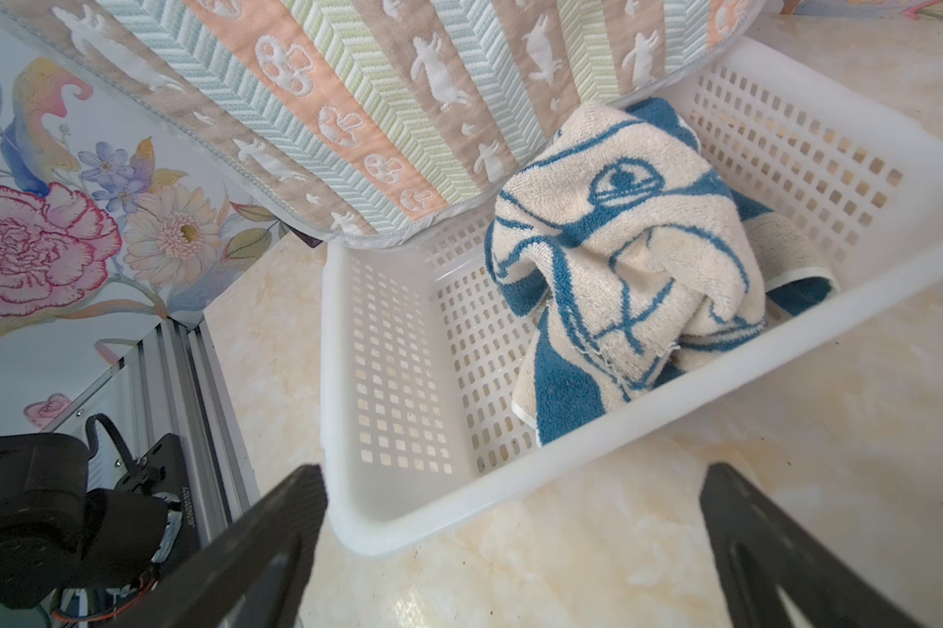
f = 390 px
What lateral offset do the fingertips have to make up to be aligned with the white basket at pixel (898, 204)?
Right 200 millimetres.
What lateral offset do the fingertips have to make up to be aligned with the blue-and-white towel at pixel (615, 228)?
Right 54 millimetres.
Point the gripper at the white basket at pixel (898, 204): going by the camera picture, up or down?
Up.
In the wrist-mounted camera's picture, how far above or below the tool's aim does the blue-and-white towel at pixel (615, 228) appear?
Up 14 millimetres.
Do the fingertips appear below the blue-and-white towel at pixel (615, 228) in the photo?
Yes.
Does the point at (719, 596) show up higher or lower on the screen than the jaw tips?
Lower.
